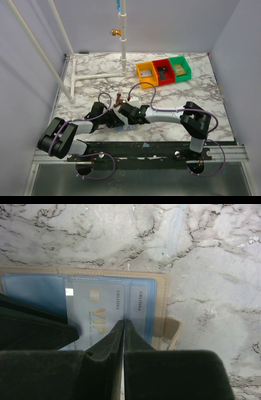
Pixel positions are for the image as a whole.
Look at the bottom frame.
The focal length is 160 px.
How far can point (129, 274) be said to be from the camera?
0.475 feet

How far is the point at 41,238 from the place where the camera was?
0.467 feet

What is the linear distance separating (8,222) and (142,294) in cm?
13.5

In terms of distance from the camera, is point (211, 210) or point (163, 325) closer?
point (211, 210)

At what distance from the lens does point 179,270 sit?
0.140m

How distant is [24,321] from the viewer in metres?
0.120

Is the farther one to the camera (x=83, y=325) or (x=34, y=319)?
(x=83, y=325)

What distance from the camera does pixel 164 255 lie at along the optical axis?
13.7cm

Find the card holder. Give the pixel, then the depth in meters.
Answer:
(161, 306), 0.150 meters

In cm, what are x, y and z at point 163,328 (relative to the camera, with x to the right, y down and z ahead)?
(3.1, 2.5, 15.6)

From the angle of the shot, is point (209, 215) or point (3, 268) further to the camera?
point (3, 268)

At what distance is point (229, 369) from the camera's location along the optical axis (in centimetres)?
16.7

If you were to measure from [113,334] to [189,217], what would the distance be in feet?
0.353

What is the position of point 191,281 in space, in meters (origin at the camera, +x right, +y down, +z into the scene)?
(0.053, -0.019, 0.141)

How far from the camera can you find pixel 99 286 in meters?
0.146

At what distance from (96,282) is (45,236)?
6.1 centimetres

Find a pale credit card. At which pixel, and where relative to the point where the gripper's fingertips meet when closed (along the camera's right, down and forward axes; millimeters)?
(96, 310), offset (-28, -13, 3)

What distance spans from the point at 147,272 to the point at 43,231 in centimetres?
9.9

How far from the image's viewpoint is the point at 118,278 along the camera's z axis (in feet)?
0.476
